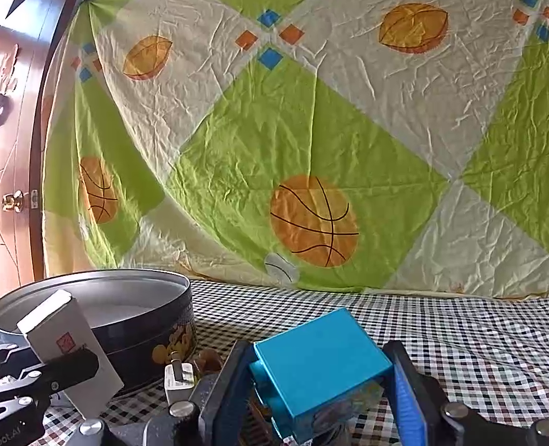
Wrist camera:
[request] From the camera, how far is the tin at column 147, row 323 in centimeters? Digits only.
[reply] 25.7
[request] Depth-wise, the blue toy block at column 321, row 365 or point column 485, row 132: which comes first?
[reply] blue toy block at column 321, row 365
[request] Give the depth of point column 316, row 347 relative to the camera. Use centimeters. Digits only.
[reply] 10.1
